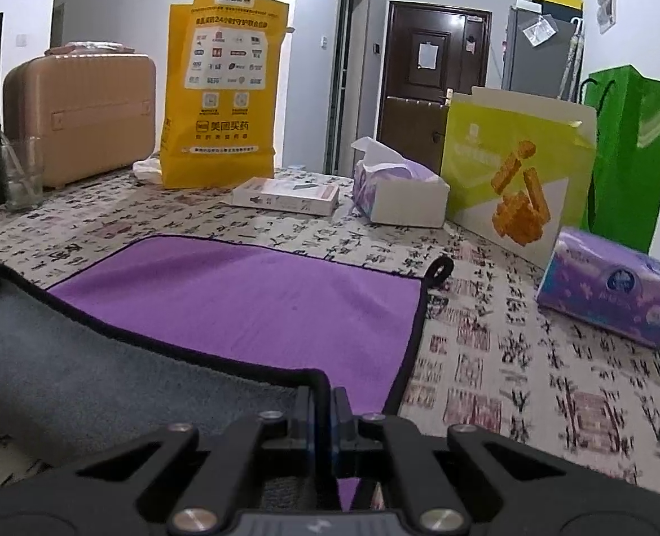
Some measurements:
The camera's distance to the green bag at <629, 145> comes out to 40.3 cm.
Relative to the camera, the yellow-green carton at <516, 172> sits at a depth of 46.0 cm.
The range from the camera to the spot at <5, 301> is 20.2 cm.
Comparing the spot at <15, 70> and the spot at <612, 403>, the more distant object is the spot at <15, 70>.
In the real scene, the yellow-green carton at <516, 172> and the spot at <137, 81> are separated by 70.1 cm, point to point.
